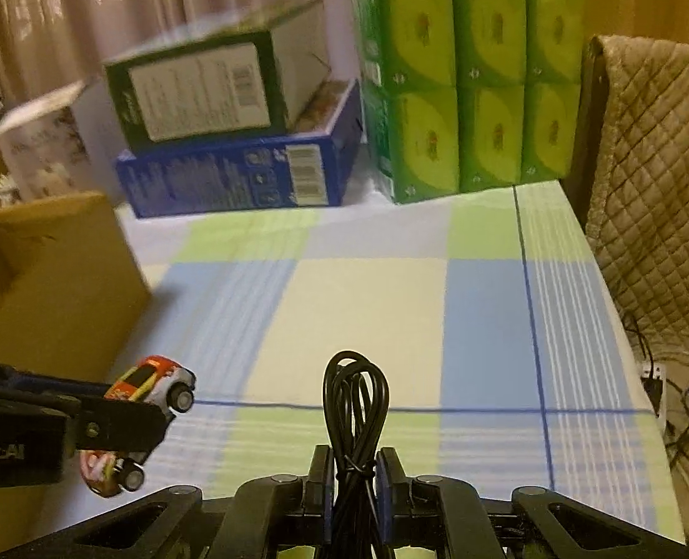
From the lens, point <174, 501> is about eight centimetres away.
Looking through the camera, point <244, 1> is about one hundred twenty-eight centimetres away.
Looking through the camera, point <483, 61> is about forty-four centimetres away.
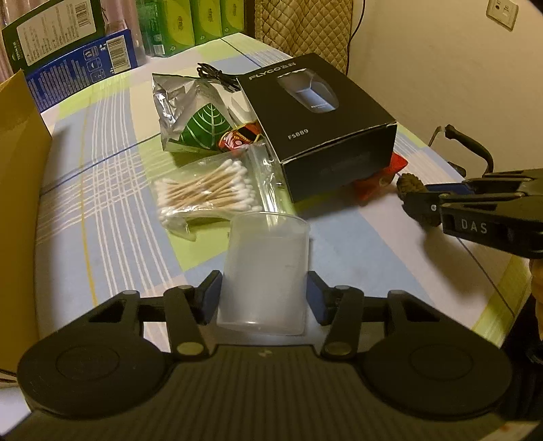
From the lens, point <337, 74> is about seventeen centimetres away.
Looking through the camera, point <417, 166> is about twenty-five centimetres away.
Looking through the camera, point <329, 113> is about fifteen centimetres away.
